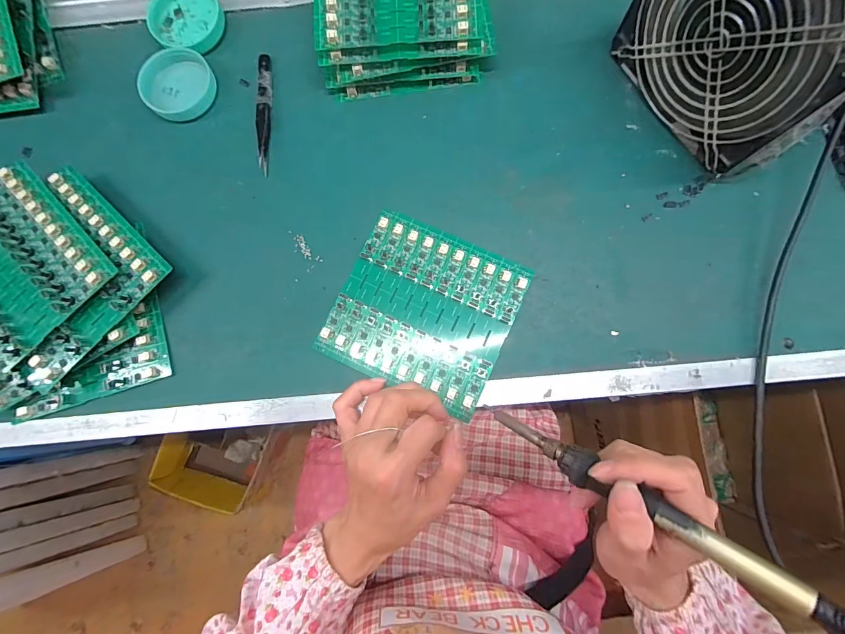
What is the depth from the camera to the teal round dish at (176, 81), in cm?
34.0
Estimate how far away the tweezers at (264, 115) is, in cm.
33.6
